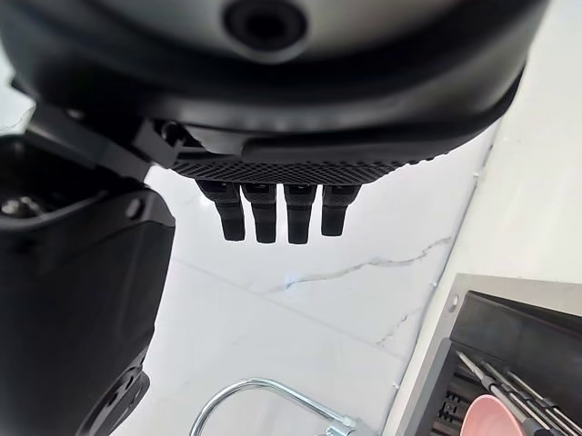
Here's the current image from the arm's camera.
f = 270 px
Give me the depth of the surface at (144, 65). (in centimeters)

Estimated at 4.4 centimeters.

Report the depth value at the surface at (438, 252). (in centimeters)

It's about 48.4 centimeters away.

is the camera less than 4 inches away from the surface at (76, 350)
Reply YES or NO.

YES

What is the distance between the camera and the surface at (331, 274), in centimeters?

It's about 50.1 centimeters away.

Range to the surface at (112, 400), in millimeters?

It's 73 millimeters away.

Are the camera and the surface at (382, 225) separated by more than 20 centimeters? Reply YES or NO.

YES

